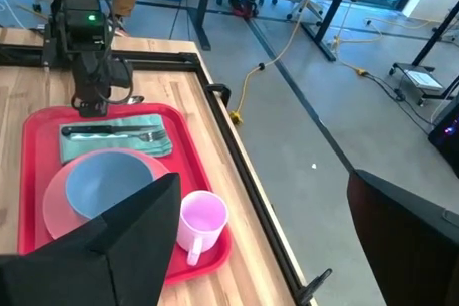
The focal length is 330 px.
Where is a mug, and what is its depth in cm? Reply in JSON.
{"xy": [203, 207], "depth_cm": 60.8}
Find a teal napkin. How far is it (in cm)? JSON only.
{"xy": [74, 147], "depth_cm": 68.3}
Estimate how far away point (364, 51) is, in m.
3.849
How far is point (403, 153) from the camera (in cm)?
255.5
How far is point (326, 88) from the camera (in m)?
2.968
